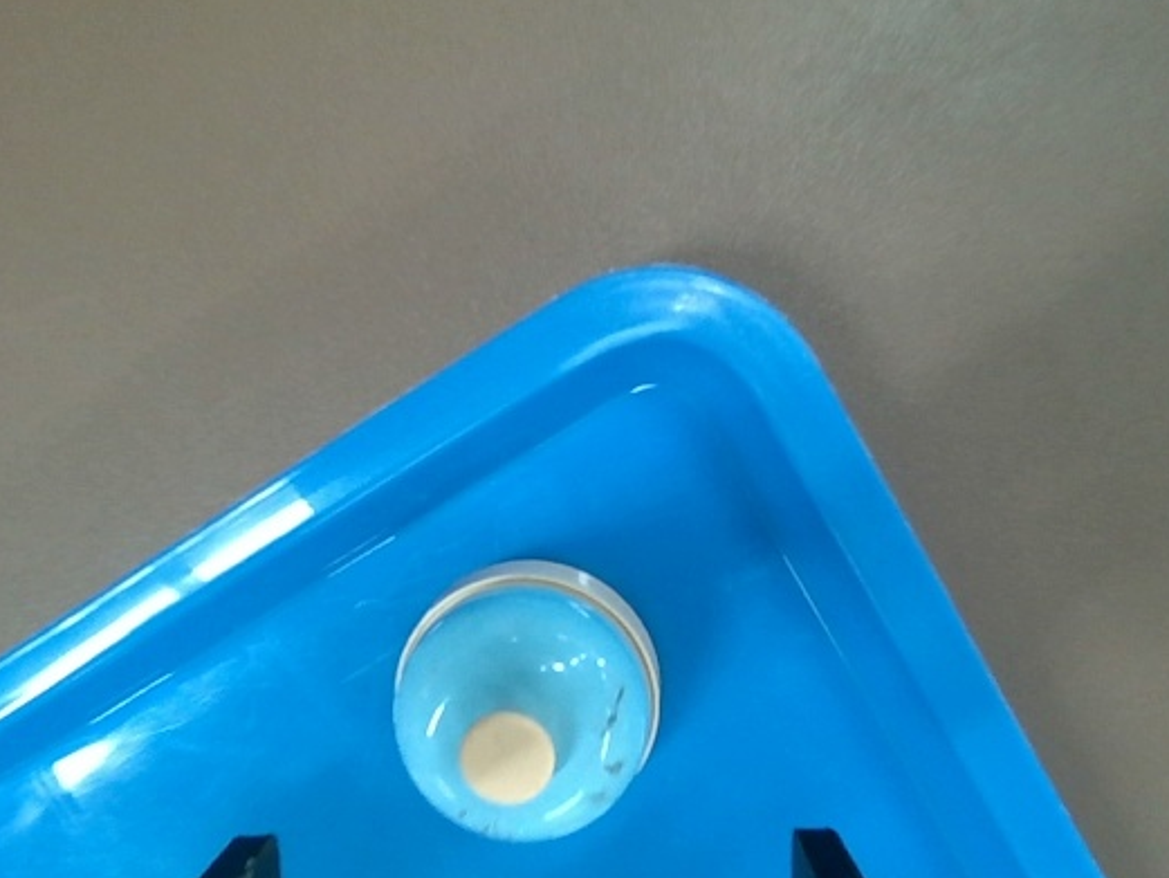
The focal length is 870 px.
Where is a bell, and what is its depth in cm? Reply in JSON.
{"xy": [528, 701], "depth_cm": 18.2}
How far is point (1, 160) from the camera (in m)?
0.209
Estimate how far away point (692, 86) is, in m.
0.197
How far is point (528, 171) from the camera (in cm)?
20.3
